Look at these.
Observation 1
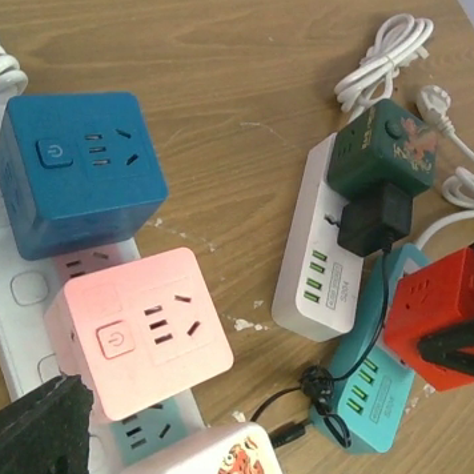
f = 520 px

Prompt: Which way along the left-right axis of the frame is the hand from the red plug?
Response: Left.

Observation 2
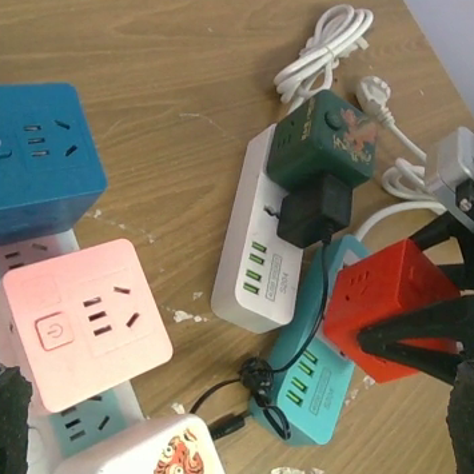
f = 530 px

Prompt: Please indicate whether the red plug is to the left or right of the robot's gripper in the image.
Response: Right.

